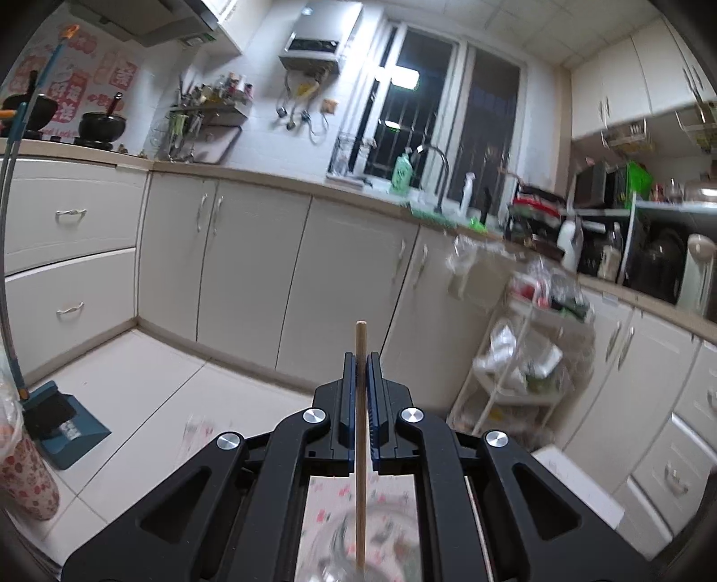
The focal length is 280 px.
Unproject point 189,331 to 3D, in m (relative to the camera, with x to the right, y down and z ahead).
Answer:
(-0.715, 0.169, 1.023)

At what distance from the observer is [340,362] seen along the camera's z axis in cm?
102.2

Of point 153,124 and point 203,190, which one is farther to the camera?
point 153,124

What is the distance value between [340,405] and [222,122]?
1.711 meters

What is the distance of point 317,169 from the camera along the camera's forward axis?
1.378 m

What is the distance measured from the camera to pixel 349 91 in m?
1.274

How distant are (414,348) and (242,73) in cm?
183.0

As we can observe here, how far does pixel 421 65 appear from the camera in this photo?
1.324m

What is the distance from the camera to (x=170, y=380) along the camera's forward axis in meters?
0.843

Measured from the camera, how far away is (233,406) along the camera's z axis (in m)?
0.858

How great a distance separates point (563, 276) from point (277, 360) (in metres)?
1.101

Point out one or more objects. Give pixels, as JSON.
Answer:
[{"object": "blue dustpan", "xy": [63, 425]}]

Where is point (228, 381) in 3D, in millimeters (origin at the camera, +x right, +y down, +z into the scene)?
(-509, 355, 977)

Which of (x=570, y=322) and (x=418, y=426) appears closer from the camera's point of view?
(x=418, y=426)

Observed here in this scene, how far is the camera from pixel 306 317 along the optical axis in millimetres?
982

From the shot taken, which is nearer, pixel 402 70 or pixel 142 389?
pixel 142 389

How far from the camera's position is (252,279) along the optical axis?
0.955 metres

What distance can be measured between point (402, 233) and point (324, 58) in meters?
1.091
